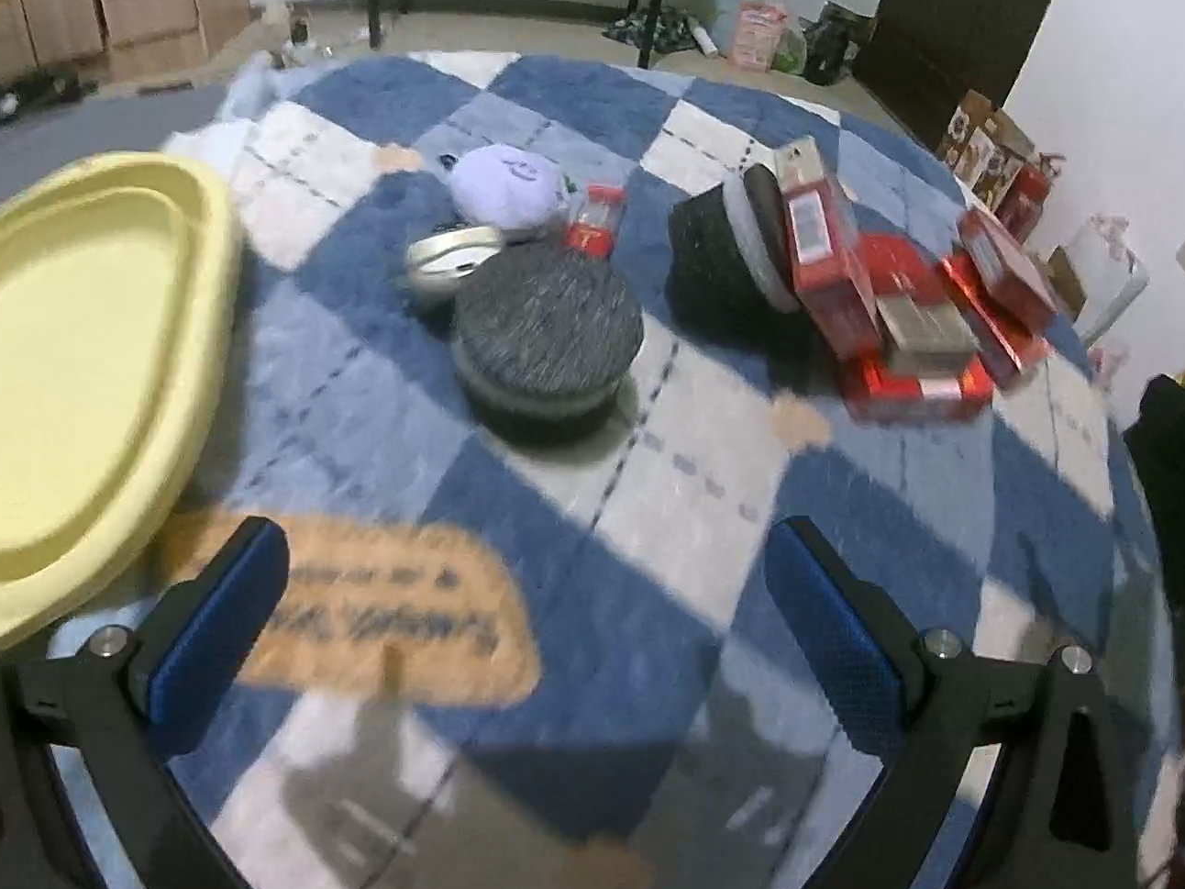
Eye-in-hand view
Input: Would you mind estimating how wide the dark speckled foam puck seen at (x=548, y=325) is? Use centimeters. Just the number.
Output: 6.4
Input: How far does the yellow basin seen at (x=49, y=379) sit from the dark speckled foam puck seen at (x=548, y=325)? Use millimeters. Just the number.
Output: 256
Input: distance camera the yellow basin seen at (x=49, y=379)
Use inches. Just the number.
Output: 8.6
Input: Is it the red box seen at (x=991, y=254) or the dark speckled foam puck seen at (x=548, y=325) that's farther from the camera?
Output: red box
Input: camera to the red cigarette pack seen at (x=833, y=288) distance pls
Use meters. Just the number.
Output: 0.192
